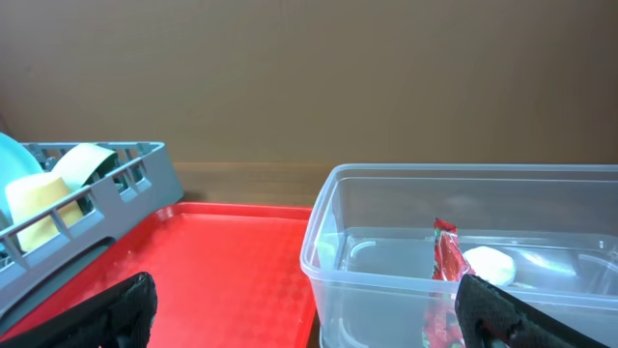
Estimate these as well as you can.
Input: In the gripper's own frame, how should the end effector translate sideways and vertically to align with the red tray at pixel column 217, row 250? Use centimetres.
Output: 12 cm left, 19 cm down
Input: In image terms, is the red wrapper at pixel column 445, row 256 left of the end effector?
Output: nope
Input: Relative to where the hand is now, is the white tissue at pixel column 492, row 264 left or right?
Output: right
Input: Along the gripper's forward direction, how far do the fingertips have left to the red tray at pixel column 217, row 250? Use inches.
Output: about 10 in
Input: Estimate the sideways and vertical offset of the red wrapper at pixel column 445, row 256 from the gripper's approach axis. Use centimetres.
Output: 13 cm right, 13 cm down
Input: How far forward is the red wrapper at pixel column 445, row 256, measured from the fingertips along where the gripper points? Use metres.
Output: about 0.17 m
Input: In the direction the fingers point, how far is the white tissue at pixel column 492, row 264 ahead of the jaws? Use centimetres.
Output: about 16 cm
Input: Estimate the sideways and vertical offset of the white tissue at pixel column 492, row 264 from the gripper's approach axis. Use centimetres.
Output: 18 cm right, 13 cm down
